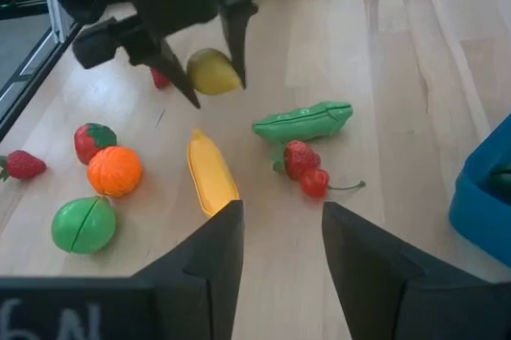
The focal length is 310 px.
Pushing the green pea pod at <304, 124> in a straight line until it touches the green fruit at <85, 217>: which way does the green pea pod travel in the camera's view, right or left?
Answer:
left
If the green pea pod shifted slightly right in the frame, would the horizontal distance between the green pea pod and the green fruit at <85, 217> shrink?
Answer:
no
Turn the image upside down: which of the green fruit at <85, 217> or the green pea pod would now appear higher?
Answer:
the green fruit
